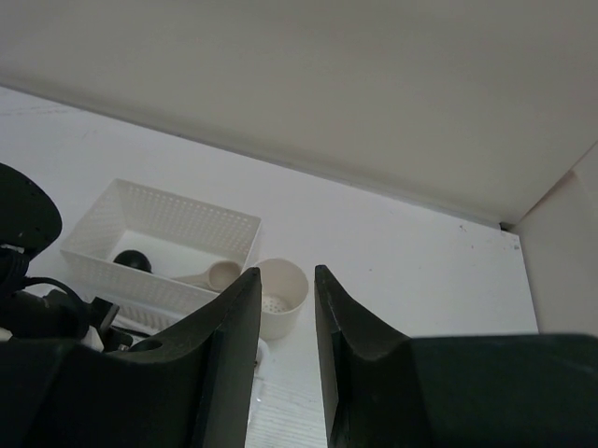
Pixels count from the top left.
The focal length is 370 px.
| the cream cup at pixel (280, 297)/the surface at (396, 188) closer to camera | The cream cup at pixel (280, 297). |
| camera range to the surface at (543, 248) | 60 centimetres. |
| farther from lens, the surface at (135, 198) or the surface at (299, 134) | The surface at (299, 134). |
| estimated 3D distance, the cream cup at pixel (280, 297) to the surface at (543, 248) | 44 centimetres. |
| distance the surface at (426, 326) to the surface at (299, 134) | 38 centimetres. |
| nearest pick (the surface at (379, 197), the surface at (426, 326)) | The surface at (426, 326). |
| range the surface at (379, 197) to the surface at (135, 198) | 41 centimetres. |
| true distance the surface at (21, 108) to the surface at (396, 188) | 71 centimetres. |
